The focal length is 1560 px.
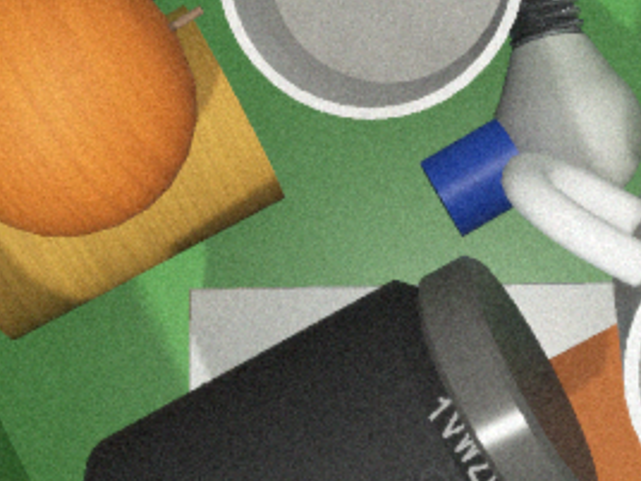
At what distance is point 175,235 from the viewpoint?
0.490 m

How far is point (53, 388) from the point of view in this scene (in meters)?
0.533

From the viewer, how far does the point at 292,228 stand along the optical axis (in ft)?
1.766

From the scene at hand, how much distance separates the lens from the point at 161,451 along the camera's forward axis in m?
0.373

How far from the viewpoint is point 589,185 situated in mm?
379

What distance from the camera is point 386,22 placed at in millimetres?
516

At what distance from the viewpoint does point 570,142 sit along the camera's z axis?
490mm
